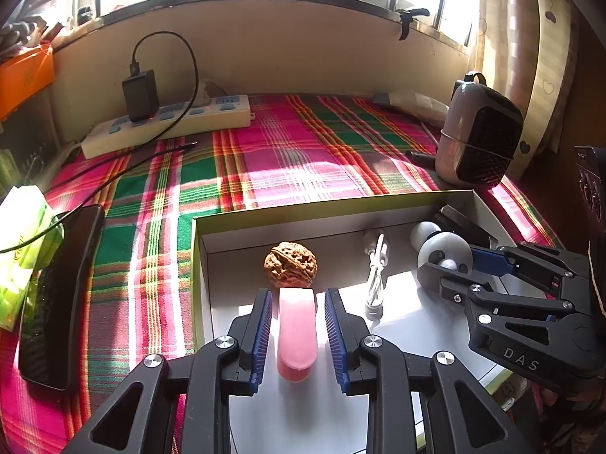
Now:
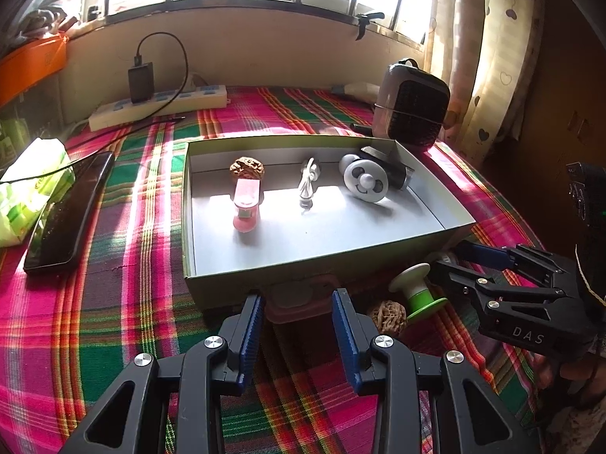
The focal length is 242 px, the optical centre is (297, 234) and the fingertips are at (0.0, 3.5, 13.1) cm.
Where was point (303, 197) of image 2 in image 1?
[372, 306]
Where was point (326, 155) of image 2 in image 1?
[394, 218]
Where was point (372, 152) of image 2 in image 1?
[451, 214]
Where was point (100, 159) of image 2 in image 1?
[86, 219]
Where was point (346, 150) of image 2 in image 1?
[418, 210]
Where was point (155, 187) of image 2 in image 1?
[156, 278]
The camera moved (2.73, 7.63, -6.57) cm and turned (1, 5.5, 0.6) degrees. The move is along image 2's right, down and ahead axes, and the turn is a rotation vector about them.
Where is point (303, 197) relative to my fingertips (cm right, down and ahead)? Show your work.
In image 1: (372, 306)
Lens distortion: small
With the camera's turn undone = (372, 306) rotated by (-1, -5.5, -0.6) degrees = (348, 308)
Disparity in y = 308 - 197 = 111 px
Pixels from centre = 308 - 234 = 74 px
Depth = (focal length * move down - pixels from centre * move ahead) / disparity = (242 * 7.63 - 74 * (-6.57)) / 111 = (1846.46 - (-486.18)) / 111 = 2332.64 / 111 = 21.0 cm
Right of the camera = (x - centre x) * depth / focal length = (303 - 297) * 21.0 / 242 = 0.5 cm
Down from the camera = (y - centre y) * depth / focal length = (197 - 234) * 21.0 / 242 = -3.2 cm
Offset = (right, down, depth) - fingertips = (0.5, -3.2, 21.0) - (0.0, 3.5, 13.1) = (0.5, -6.7, 7.9) cm
Between the fingers? no
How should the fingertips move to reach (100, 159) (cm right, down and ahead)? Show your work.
In image 1: (86, 219)
Lens distortion: too large to triangulate
Estimated depth ~ 19.8 cm
Right of the camera ~ -22.6 cm
Down from the camera ~ -8.6 cm
Offset = (right, down, depth) - fingertips = (-22.6, -8.6, 19.8) - (0.0, 3.5, 13.1) = (-22.6, -12.1, 6.7) cm
Between the fingers? no
